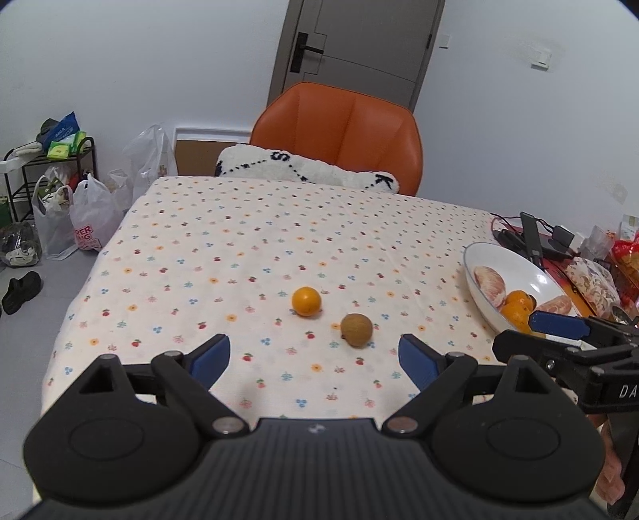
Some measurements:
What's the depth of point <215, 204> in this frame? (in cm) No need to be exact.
37 cm
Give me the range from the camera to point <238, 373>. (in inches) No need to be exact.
8 in
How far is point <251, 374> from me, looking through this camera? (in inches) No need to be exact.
8 in
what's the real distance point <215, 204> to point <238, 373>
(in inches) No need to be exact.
10 in
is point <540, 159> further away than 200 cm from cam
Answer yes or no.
No
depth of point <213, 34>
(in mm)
1097 mm
